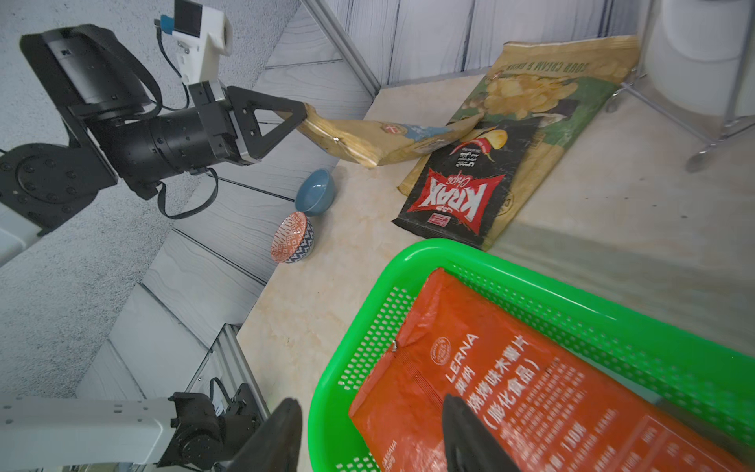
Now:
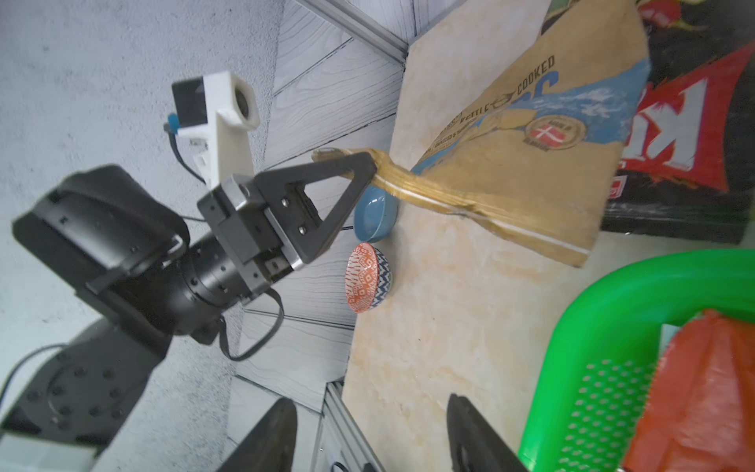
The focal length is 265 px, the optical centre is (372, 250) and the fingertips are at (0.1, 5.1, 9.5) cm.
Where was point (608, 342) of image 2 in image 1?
[404, 277]
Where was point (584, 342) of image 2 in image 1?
[395, 276]
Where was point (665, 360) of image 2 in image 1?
[422, 290]
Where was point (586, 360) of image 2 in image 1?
[393, 285]
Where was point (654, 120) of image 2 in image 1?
[467, 194]
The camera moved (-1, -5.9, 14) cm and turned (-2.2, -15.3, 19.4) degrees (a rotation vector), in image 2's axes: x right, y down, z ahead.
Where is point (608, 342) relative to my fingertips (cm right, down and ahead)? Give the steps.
Match in image 1: (404, 277)
Lens distortion: small
With the camera's turn undone = (404, 277) rotated by (2.2, 15.3, -19.4) degrees = (485, 243)
Parallax in x = 485 - 608 = -123 px
Pixels from centre = 485 - 372 = 113 px
Depth = (focal length * move right - pixels from centre * move ahead) / parallax = (265 * (-1) - 113 * 14) / (-123) = (-265 - 1582) / (-123) = -1847 / (-123) = 15.0 cm
Right of the camera: about 13.4 cm
Down from the camera: about 4.8 cm
Offset = (right, down, depth) - fingertips = (13.4, 4.8, 15.0) - (0.1, 5.1, 9.5) = (13.3, -0.3, 5.5) cm
Is that point where the fingertips would close? no
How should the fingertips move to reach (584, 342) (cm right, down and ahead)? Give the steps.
Match in image 1: (395, 276)
Lens distortion: small
With the camera's turn undone = (395, 276) rotated by (2.2, 15.3, -19.4) degrees = (475, 245)
Parallax in x = 475 - 584 = -109 px
Pixels from centre = 475 - 372 = 103 px
Depth = (focal length * move right - pixels from centre * move ahead) / parallax = (265 * (-1) - 103 * 14) / (-109) = (-265 - 1442) / (-109) = -1707 / (-109) = 15.7 cm
Right of the camera: about 12.6 cm
Down from the camera: about 5.0 cm
Offset = (right, down, depth) - fingertips = (12.6, 5.0, 15.7) - (0.1, 5.1, 9.5) = (12.5, -0.1, 6.2) cm
Is that point where the fingertips would close? no
